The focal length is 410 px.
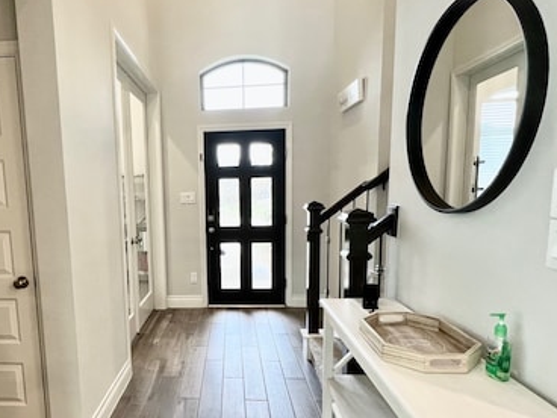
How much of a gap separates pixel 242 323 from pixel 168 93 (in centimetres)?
250

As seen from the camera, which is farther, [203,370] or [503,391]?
[203,370]

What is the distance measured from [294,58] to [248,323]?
271 cm

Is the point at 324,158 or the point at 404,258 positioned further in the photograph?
the point at 324,158

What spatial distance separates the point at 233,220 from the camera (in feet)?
14.6

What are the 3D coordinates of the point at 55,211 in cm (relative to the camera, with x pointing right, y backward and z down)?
(-102, -171, 1)

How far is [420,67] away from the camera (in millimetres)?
1742

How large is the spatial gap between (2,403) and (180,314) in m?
2.39

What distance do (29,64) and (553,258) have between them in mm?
1946

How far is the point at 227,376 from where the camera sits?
2.78 m

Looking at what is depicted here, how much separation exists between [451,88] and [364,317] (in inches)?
34.1

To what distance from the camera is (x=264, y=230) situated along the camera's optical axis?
4494 millimetres

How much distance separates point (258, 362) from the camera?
9.95 feet

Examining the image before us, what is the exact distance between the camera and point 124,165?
10.4ft

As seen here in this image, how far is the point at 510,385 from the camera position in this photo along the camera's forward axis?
1.15 metres

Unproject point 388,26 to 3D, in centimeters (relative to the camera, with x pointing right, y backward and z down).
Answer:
(66, -298, -116)

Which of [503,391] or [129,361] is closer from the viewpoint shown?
[503,391]

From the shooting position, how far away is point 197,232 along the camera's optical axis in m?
4.39

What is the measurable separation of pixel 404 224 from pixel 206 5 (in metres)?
3.46

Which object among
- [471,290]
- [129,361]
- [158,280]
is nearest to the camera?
[471,290]

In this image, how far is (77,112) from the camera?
1918mm

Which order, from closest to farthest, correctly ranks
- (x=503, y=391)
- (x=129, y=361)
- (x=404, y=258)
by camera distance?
(x=503, y=391)
(x=404, y=258)
(x=129, y=361)

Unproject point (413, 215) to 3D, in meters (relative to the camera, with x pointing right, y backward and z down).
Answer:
(0.53, -1.84, 0.04)
